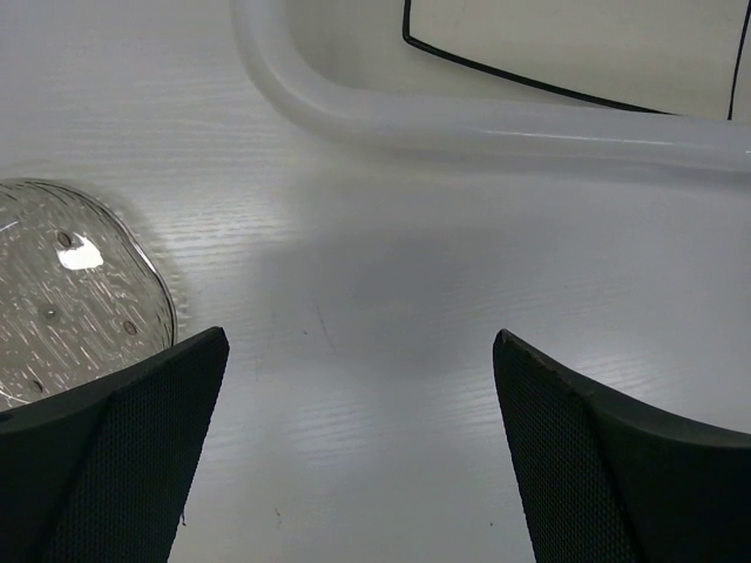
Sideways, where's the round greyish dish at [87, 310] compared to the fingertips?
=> Left by 0.165 m
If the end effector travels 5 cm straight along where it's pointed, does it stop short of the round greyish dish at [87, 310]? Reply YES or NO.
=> YES
